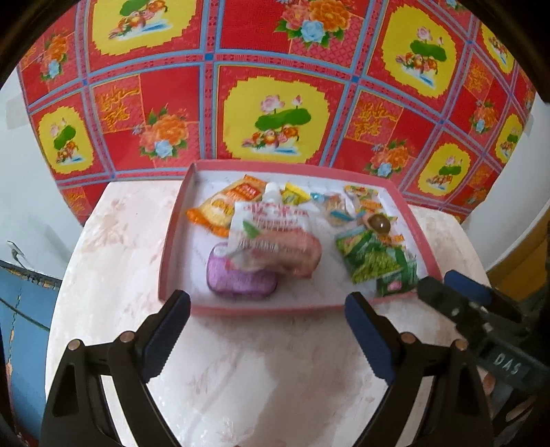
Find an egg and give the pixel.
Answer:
(378, 224)

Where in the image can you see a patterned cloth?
(275, 113)

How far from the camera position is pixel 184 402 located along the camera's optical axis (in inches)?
4.36

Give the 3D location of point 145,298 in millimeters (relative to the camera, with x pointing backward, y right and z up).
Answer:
(-156, -105, -56)

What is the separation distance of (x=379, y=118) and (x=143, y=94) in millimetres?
267

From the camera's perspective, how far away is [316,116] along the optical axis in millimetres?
201

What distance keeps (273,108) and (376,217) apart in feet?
0.529

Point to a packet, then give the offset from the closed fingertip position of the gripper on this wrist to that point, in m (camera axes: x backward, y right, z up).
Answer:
(241, 282), offset (-0.032, -0.020, -0.003)

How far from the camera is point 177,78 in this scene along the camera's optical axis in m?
0.153

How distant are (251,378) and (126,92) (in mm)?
294

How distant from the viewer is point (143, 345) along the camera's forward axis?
61 mm

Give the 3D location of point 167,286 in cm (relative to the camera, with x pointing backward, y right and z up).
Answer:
(-14.9, -7.8, -4.1)

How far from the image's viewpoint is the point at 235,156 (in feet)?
0.787

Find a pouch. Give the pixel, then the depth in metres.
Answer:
(275,237), 0.154 metres

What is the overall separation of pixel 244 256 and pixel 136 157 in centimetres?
20.2

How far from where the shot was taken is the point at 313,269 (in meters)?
0.152

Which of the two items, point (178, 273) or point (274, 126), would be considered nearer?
point (178, 273)

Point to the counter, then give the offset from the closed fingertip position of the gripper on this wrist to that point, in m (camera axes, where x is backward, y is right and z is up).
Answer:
(113,248), offset (-0.047, -0.159, 0.020)

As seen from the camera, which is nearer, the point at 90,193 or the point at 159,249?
the point at 159,249

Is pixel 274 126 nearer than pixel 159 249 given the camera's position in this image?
No

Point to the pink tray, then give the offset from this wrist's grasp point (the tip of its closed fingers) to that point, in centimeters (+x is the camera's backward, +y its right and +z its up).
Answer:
[177, 220], offset (-5.7, -8.4, 4.8)

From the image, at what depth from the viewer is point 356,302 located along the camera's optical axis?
3.72 inches

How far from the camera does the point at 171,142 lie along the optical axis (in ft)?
0.693
